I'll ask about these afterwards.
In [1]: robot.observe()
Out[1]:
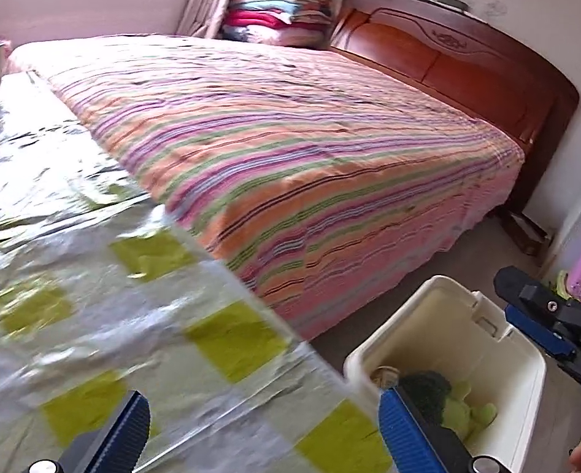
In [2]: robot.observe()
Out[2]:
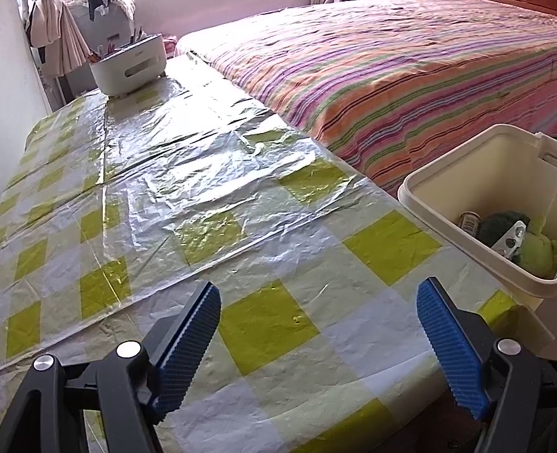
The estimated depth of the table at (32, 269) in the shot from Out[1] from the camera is twenty-five centimetres.
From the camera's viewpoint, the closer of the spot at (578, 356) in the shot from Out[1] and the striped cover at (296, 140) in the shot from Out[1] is the spot at (578, 356) in the shot from Out[1].
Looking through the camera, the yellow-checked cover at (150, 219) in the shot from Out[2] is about thirty-one centimetres away.
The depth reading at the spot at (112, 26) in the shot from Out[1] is two hundred twenty-two centimetres.
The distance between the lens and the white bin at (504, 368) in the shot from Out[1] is thirty-five centimetres.
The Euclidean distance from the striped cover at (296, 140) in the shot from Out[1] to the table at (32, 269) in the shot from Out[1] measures forty-four centimetres.
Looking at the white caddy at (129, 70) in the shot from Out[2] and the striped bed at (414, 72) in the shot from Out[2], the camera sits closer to the striped bed.
